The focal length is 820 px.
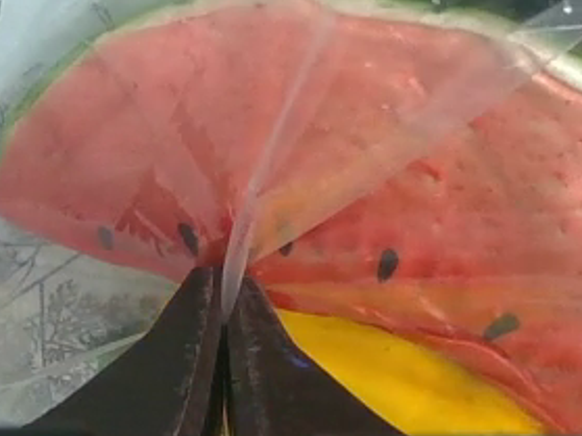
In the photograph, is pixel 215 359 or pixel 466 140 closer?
pixel 215 359

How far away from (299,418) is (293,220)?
0.06 m

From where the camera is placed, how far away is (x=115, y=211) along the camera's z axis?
0.15 meters

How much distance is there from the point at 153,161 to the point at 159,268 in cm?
2.0

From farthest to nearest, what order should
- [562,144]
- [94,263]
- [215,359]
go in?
[94,263]
[562,144]
[215,359]

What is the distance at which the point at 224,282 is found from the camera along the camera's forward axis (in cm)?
13.6

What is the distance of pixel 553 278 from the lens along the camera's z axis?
13.7cm

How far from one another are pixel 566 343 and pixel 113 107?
8.8 cm

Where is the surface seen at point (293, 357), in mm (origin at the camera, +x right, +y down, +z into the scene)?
(0, 17, 102)

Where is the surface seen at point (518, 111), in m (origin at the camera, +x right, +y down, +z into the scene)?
(0.036, -0.017, 0.133)

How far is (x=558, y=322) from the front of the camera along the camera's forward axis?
139 mm

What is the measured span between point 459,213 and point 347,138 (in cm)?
2.2

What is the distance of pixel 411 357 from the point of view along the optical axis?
148 mm

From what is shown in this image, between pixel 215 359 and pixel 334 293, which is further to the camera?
pixel 334 293

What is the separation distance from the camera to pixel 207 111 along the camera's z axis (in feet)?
0.47

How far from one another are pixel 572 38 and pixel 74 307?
12.4cm

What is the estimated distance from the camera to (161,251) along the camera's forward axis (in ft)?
0.48

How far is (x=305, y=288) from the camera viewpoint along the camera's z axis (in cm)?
14.3

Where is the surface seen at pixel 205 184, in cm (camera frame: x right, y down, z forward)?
(-1.5, -0.6, 14.2)

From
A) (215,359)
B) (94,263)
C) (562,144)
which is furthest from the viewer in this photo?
(94,263)

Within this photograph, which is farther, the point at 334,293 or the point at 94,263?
the point at 94,263

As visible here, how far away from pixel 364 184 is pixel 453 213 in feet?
0.05

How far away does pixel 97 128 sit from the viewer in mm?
146
